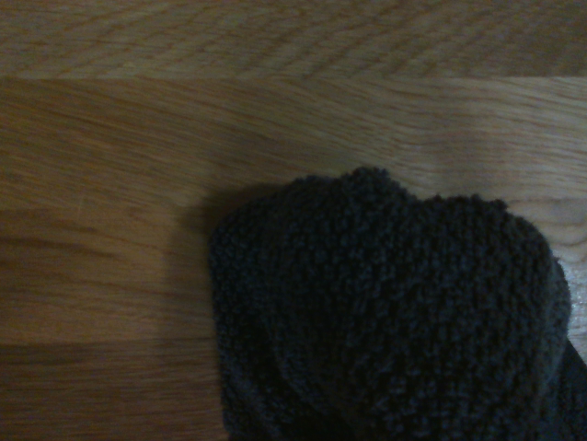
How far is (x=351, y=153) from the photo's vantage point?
226 mm

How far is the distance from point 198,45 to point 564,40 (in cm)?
15.3

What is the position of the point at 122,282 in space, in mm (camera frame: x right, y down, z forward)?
(-66, 24, 217)

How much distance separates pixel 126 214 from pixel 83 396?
7.0 cm

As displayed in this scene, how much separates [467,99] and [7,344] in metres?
0.204

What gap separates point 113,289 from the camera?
0.709 ft

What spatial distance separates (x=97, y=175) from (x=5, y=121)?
41 mm

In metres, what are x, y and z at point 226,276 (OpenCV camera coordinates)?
(-0.024, 0.020, 0.202)

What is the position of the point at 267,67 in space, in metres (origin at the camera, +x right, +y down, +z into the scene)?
(-0.011, -0.062, 0.227)

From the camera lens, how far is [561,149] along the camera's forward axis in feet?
0.759

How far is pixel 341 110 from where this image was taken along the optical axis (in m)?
0.227

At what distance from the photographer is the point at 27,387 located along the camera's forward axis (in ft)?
0.693

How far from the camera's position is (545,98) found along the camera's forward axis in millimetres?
233

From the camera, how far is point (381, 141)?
0.745 feet

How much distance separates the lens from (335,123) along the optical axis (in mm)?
227

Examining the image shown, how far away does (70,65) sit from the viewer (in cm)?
22.3

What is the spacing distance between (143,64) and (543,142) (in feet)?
0.543

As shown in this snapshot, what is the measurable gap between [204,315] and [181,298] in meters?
0.011
